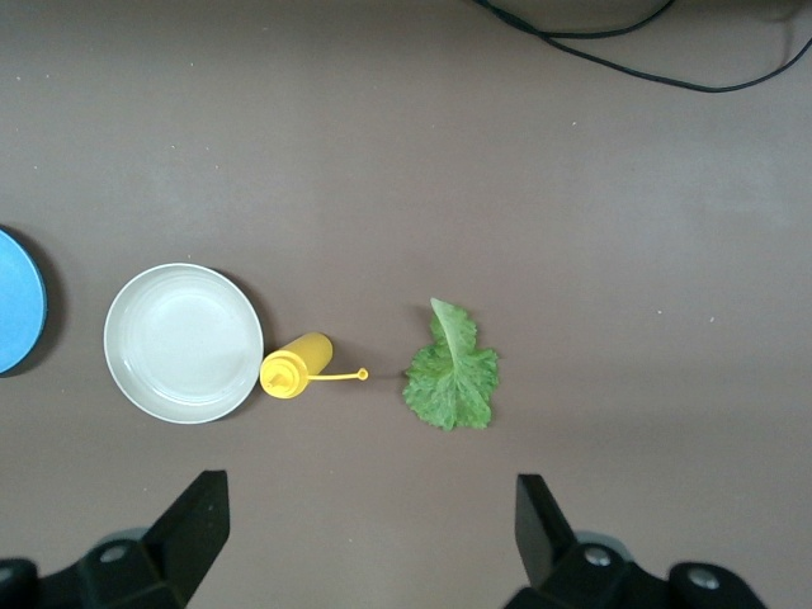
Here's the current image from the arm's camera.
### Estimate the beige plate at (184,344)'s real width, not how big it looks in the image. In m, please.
Around 0.198 meters, I'd say.

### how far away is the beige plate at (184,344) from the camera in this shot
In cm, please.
Estimated at 61.4 centimeters.

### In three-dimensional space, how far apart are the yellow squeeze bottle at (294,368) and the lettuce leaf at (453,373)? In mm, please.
~207 millimeters

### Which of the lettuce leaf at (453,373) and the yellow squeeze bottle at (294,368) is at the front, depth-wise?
The yellow squeeze bottle.

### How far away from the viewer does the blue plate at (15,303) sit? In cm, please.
Depth: 60.6 centimeters.

